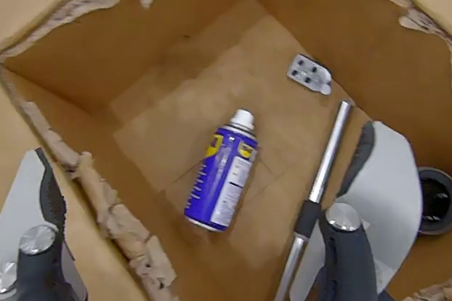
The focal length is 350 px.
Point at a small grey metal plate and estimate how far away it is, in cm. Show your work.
Position in the image: (307, 73)
Edge pixels: (290, 63), (331, 86)
Size in the image = sqrt((331 - 290)**2 + (86 - 63)**2) = 47 px
Real size ~ 4.7 cm
Depth = focal length * real size / size in the image = 350 * 4.7 / 47 = 35.0 cm
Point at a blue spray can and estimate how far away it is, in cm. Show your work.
Position in the image: (222, 171)
Edge pixels: (202, 227), (248, 111)
Size in the image = sqrt((248 - 202)**2 + (227 - 111)**2) = 125 px
Real size ~ 11.5 cm
Depth = focal length * real size / size in the image = 350 * 11.5 / 125 = 32.2 cm
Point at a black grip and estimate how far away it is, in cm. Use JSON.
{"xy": [311, 206], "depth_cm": 32.8}
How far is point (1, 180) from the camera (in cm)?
22.6
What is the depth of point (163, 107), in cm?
37.6
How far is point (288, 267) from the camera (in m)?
0.326
